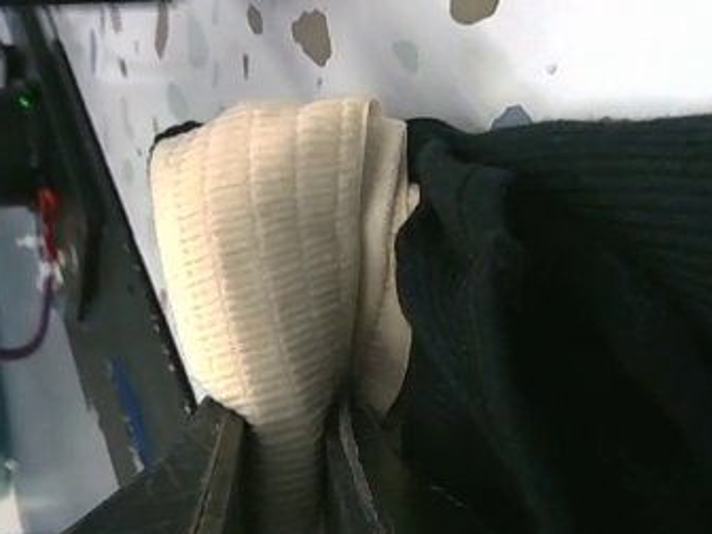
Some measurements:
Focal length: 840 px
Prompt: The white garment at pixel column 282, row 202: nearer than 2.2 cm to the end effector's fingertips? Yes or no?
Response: no

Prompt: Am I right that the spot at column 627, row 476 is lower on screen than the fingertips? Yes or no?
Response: yes

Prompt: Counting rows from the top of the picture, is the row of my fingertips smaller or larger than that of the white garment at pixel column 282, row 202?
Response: larger

